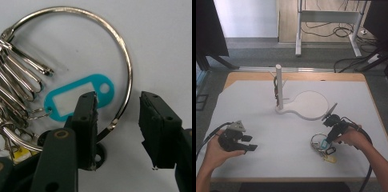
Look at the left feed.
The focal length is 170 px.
Query: So how far away from us is the teal tag at 72,99 in this picture?
Result: Roughly 11.8 centimeters.
Query: Compared with the point at 14,33, is the point at 177,117 closer to the camera? (Y/N)
Result: Y.
Query: Tell me which of the point at 65,152 and the point at 96,66 sits nearer to the lens.
Result: The point at 65,152 is closest.
Query: Straight-line distance, the point at 65,152 to the teal tag at 72,99?
Result: Looks like 6.0 centimeters.
Query: Say the depth of the point at 132,10.
Result: Approximately 10.5 centimeters.
Query: The point at 119,122 is how far from the camera?
Result: Around 11.9 centimeters.
Query: Determine the distance from the point at 14,33 to the point at 33,47.
Result: That's roughly 1.3 centimeters.
Query: Can you tell how far the point at 33,47 is from the camera?
Result: Close to 11.6 centimeters.
